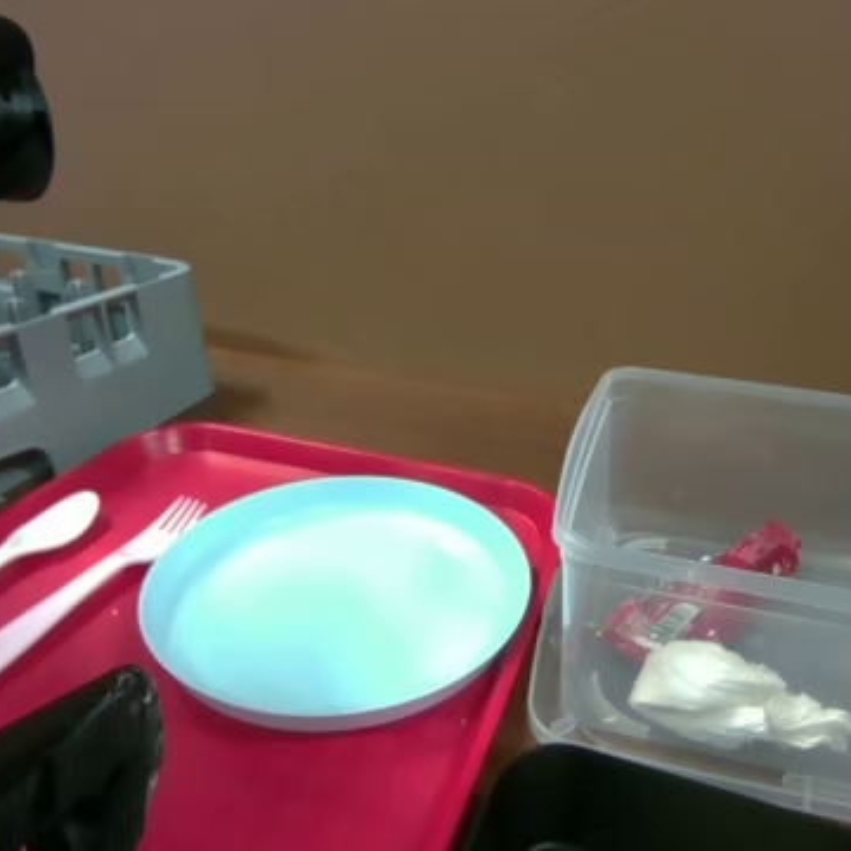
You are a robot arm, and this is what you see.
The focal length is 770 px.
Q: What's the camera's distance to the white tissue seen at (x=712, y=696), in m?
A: I'd estimate 0.295 meters.
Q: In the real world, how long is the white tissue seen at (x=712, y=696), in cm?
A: I'd put the white tissue seen at (x=712, y=696) at 7.1 centimeters.
